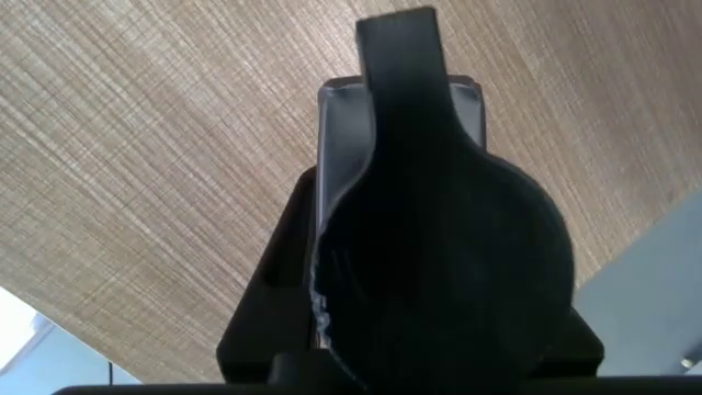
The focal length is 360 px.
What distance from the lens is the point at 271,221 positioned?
7.00 inches

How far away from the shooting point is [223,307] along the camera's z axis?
18.2 centimetres

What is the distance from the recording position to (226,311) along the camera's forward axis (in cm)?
18.3

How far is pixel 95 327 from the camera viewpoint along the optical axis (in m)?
0.170
